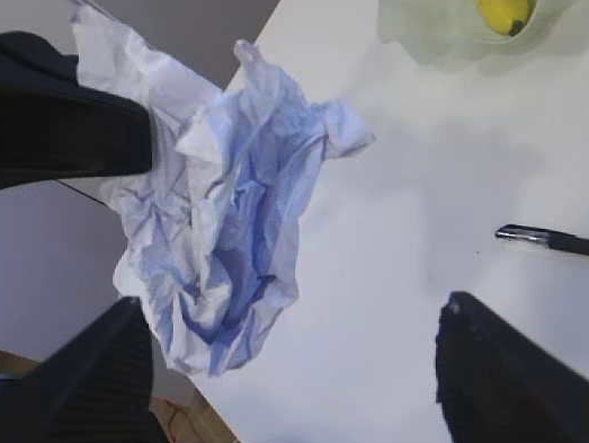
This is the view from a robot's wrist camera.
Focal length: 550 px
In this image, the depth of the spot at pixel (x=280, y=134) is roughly 0.191 m.
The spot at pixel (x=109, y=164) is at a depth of 0.188 m.
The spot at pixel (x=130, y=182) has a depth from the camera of 0.197 m.
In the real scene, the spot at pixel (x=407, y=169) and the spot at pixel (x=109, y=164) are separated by 0.363 m, point to point.
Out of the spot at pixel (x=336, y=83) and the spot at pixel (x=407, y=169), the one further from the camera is the spot at pixel (x=336, y=83).
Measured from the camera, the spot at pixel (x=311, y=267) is 0.539 m away.
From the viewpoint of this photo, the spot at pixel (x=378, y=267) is 0.480 m away.
